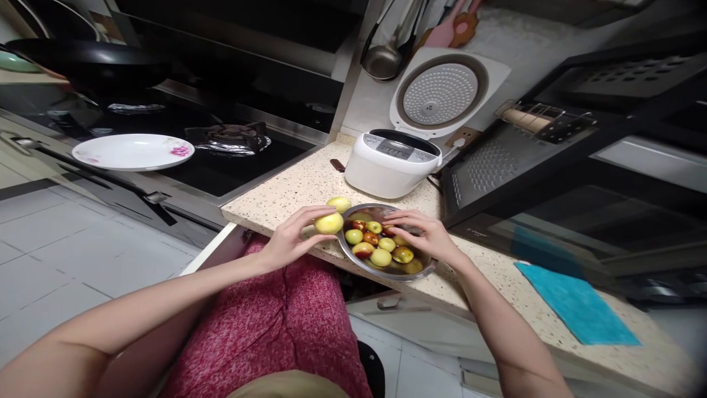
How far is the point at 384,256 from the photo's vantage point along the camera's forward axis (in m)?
0.333

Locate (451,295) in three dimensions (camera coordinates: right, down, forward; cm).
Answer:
(17.8, 23.5, 34.4)

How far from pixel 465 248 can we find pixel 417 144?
0.392 metres

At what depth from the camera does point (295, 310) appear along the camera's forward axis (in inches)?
16.86

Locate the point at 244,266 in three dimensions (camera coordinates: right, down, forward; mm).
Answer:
(-162, 132, 251)

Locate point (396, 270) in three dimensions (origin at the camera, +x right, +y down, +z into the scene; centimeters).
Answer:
(8.1, 17.9, 34.5)

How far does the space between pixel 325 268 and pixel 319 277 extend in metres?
0.036

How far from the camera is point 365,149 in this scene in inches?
15.63

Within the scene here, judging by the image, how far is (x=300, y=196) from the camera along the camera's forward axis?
430 mm

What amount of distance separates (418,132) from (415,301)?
641 mm

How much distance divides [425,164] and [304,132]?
24.25 inches

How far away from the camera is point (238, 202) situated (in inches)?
14.24

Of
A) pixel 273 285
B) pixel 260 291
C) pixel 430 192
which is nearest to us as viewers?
pixel 260 291

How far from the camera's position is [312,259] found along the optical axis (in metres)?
0.496

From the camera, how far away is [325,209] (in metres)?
0.276

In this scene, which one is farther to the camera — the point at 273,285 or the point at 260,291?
the point at 273,285

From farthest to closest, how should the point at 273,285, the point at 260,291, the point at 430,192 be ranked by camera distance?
1. the point at 430,192
2. the point at 273,285
3. the point at 260,291

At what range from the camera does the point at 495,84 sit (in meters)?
0.434

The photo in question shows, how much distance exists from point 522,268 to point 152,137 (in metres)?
1.025

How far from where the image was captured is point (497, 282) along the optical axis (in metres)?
0.412

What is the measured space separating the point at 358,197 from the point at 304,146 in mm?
418

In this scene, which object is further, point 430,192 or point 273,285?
point 430,192
